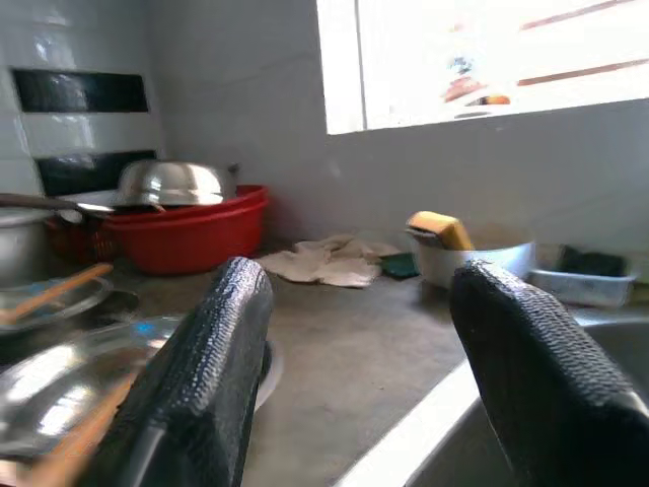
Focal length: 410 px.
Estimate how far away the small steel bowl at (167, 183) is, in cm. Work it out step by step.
Real size ~ 19.4 cm
Endpoints: (120, 183), (233, 183)
Apparent size = 233 - 120 = 113 px
Distance = focal length * real size / apparent size = 410 * 19.4 / 113 = 70.4 cm
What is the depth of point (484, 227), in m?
0.540
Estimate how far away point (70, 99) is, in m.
0.950
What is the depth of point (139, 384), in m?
0.060
